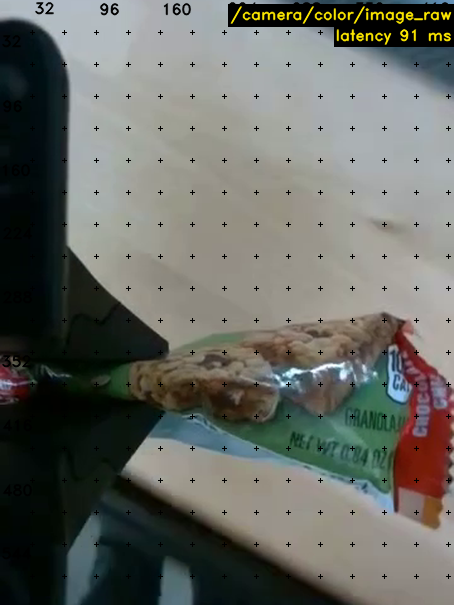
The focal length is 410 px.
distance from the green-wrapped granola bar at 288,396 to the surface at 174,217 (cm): 10
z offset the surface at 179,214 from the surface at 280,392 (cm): 8
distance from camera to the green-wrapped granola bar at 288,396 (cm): 8
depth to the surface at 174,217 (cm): 16
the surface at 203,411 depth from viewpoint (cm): 8
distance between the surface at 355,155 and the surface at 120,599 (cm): 23
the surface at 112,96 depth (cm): 15
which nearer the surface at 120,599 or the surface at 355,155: surface at 355,155
